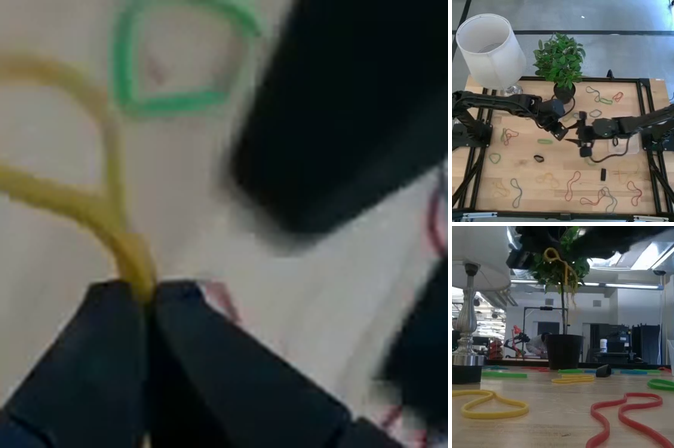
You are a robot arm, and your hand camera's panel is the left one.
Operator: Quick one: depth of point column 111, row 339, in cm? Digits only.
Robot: 9.0
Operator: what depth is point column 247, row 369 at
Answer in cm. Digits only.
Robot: 8.5
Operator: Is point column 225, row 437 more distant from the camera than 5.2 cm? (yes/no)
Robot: yes
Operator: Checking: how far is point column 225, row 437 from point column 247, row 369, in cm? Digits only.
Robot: 1.2
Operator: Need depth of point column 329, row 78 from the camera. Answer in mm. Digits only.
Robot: 91
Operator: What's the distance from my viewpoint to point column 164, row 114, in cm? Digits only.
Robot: 35.3
